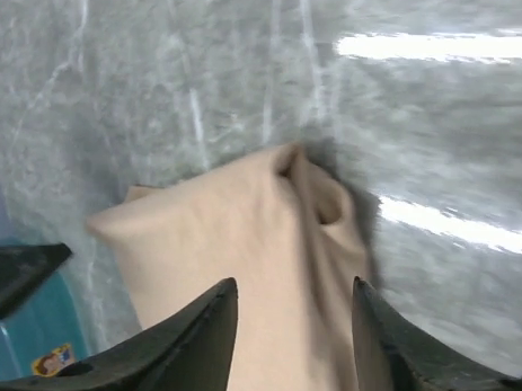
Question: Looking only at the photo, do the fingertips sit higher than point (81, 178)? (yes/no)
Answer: No.

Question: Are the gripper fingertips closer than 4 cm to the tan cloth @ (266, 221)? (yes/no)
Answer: No.

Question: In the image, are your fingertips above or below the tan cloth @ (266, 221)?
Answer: Below.

